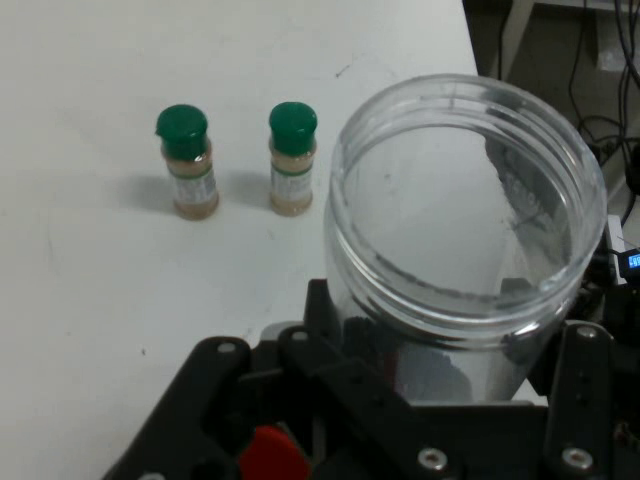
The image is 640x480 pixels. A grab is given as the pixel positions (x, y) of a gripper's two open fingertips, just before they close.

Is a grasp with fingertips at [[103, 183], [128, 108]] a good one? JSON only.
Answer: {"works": false, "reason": "misses"}

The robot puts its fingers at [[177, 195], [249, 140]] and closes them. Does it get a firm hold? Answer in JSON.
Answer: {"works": false, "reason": "slips"}

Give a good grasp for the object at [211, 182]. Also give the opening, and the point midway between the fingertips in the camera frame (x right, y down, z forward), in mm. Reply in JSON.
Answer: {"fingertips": [[146, 155], [225, 144]], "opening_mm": 59, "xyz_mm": [-101, -68, 459]}

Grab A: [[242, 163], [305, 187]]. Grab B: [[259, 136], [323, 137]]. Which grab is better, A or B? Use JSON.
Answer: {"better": "B", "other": "misses"}

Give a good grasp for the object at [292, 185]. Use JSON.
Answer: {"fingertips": [[255, 145], [328, 148]]}

